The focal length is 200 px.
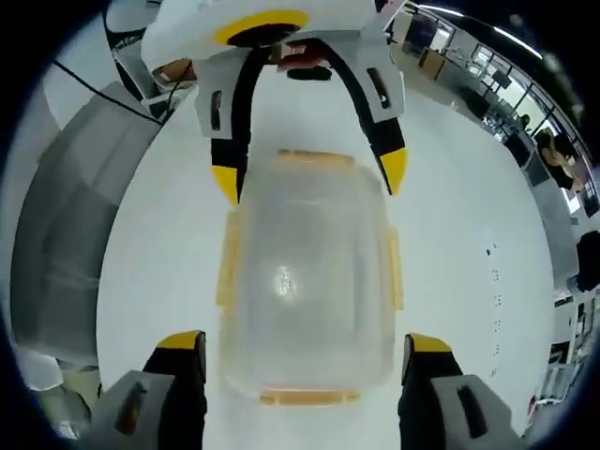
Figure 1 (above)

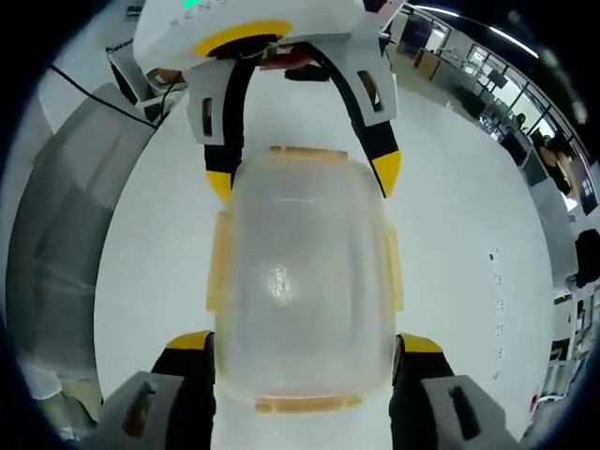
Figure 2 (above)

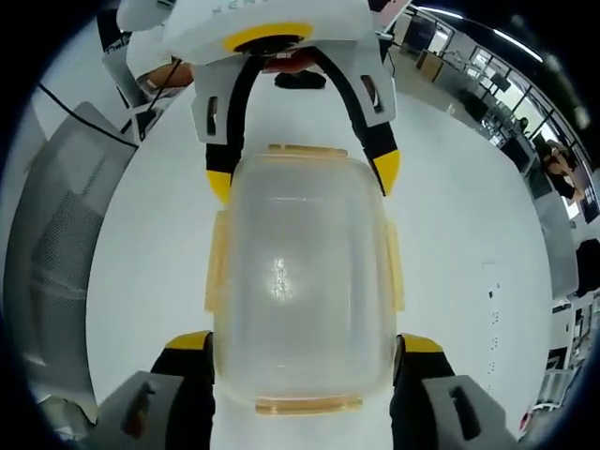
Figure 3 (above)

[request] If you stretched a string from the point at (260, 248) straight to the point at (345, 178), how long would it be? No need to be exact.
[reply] 9cm
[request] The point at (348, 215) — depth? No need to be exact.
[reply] 15cm
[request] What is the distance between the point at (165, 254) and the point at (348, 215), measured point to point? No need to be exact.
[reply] 19cm
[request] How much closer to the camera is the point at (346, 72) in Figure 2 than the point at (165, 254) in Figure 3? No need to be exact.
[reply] 10cm
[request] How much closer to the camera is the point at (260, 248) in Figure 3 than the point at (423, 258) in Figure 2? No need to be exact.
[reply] 6cm
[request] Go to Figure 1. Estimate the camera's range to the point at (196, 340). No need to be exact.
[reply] 8cm
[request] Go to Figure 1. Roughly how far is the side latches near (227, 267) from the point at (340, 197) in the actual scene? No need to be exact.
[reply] 15cm
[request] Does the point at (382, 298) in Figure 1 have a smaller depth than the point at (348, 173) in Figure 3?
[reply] no
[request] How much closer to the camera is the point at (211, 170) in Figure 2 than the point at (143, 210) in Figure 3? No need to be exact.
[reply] 6cm
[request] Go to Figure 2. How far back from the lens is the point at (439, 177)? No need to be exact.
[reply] 25cm
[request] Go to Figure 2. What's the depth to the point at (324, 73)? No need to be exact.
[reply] 32cm
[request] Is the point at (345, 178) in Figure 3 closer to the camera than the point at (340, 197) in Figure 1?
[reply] yes
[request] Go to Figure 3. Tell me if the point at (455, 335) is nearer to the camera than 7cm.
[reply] no
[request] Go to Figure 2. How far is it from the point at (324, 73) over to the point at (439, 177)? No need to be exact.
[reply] 33cm
